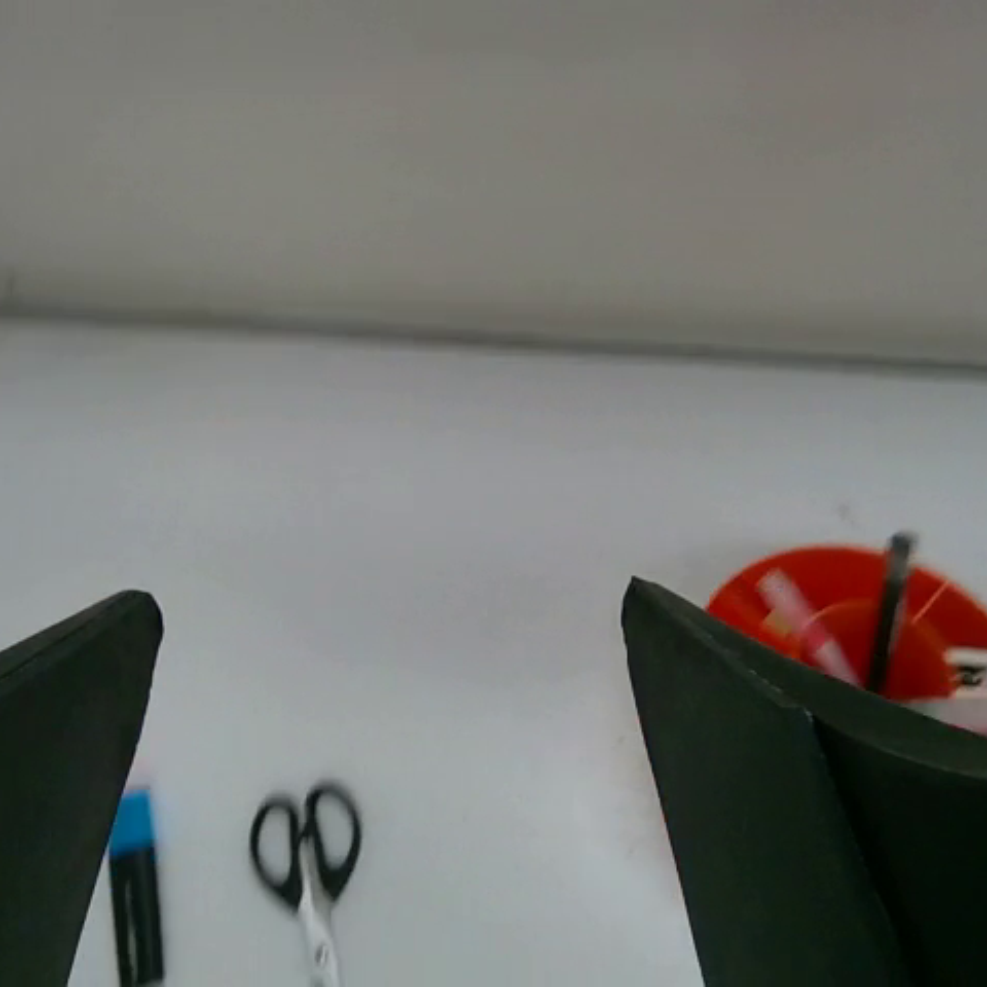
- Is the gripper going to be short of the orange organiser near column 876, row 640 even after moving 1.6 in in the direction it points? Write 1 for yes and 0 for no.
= 1
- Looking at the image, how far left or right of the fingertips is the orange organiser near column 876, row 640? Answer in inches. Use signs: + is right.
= 8.0
